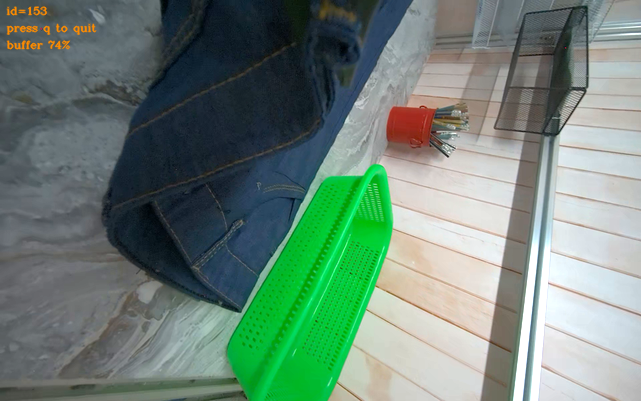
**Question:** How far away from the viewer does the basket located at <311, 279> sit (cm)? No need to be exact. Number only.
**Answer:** 28

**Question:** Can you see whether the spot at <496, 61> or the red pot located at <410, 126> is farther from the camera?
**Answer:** spot at <496, 61>

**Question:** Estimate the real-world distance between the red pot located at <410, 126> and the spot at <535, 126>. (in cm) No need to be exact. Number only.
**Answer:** 29

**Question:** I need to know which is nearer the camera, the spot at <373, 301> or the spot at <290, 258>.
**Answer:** spot at <290, 258>

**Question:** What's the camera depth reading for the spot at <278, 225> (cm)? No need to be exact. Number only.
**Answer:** 32

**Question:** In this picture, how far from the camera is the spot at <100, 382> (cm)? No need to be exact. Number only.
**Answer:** 19

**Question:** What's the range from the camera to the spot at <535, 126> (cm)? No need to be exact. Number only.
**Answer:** 54

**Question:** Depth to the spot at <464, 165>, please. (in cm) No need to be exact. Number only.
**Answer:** 60

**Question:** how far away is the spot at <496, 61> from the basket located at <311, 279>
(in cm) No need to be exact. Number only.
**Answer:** 95

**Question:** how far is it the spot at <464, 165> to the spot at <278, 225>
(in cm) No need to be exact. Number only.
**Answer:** 53

